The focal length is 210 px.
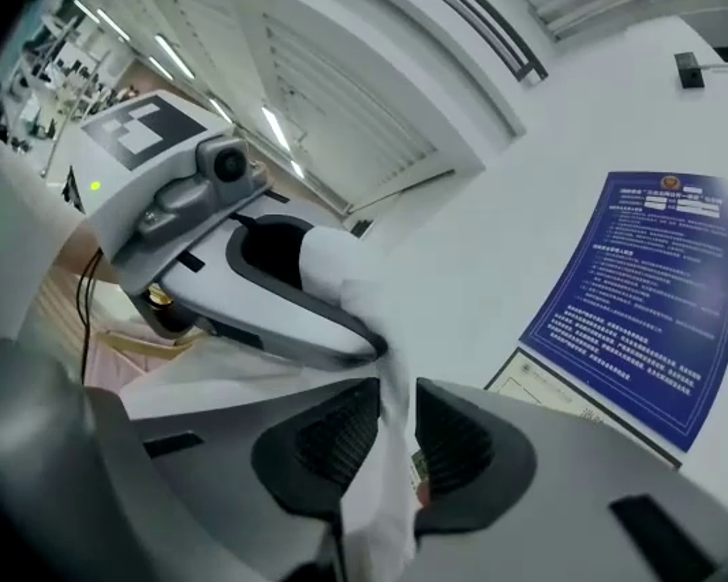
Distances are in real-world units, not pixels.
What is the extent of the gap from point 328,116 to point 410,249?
2040 mm

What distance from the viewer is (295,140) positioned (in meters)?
2.158

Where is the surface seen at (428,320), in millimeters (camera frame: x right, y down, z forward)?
(172, 81, 537)

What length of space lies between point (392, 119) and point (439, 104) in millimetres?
840

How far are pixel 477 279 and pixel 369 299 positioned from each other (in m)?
0.449

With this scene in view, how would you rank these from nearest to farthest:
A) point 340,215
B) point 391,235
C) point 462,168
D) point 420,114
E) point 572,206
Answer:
point 572,206 → point 420,114 → point 462,168 → point 391,235 → point 340,215

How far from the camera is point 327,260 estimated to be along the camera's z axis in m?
0.115

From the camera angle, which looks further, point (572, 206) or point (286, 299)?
point (572, 206)

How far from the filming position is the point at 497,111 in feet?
2.151

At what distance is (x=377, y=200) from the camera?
277.5cm

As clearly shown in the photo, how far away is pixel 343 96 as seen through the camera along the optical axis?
1.362 metres

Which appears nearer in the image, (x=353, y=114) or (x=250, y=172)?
(x=250, y=172)

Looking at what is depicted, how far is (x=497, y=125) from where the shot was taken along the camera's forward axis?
69.4 cm

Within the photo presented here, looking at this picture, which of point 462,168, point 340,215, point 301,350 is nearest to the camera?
point 301,350

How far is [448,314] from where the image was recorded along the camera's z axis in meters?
0.482

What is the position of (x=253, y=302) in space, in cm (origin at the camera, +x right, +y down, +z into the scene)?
(-5.8, 0.6, 10.5)

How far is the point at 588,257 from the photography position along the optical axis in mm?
230

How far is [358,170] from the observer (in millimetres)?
2813

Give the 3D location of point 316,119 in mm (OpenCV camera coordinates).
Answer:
(-663, -2072, 2084)

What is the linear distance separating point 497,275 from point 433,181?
4.114 feet

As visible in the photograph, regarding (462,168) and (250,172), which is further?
(462,168)

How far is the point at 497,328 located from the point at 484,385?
0.370ft

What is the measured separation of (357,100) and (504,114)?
4.032 feet
